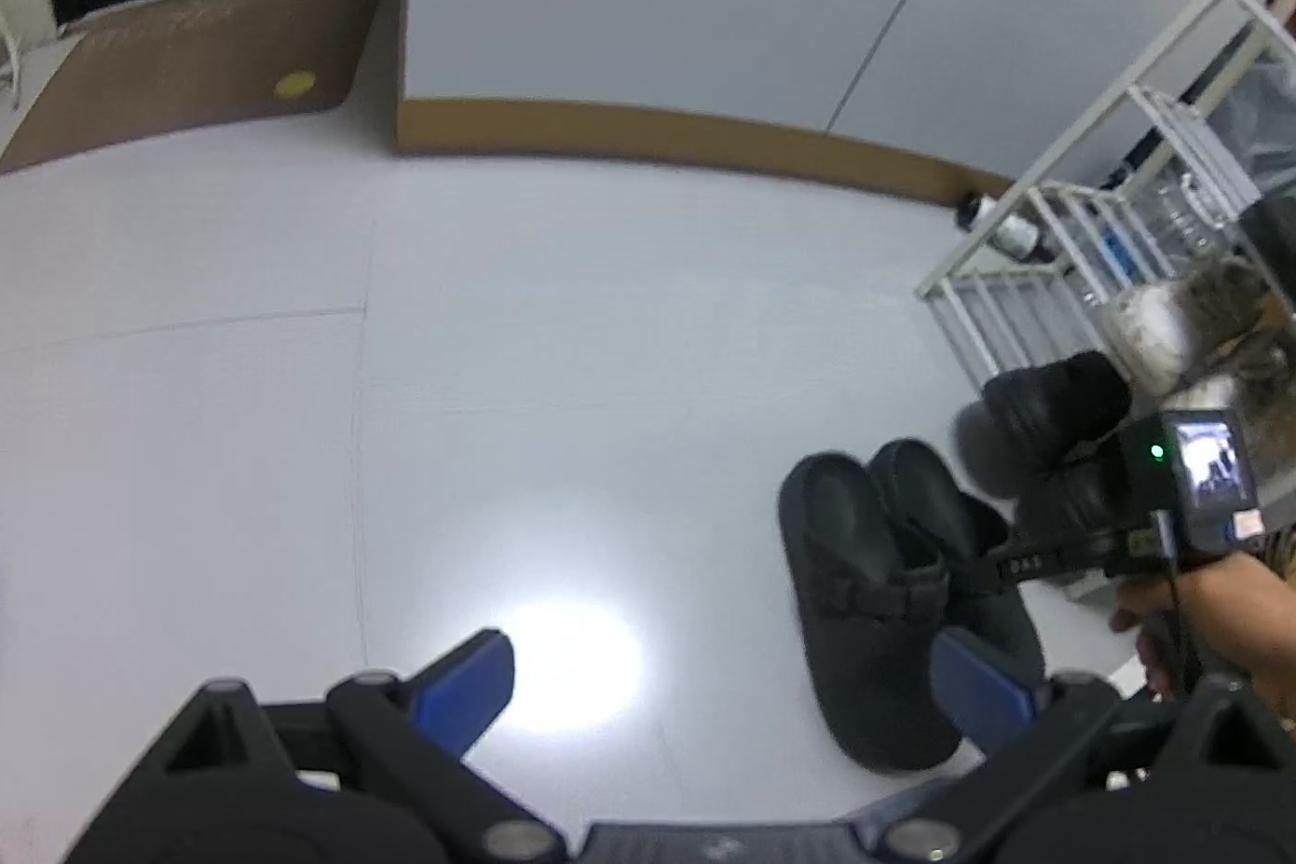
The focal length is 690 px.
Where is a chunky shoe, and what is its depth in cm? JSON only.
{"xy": [869, 588], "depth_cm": 52.9}
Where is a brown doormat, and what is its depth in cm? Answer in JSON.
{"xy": [259, 49], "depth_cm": 66.1}
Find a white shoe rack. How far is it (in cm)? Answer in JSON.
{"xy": [1009, 314], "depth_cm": 85.9}
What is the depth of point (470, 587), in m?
0.51
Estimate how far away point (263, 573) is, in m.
0.46
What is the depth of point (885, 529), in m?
0.61
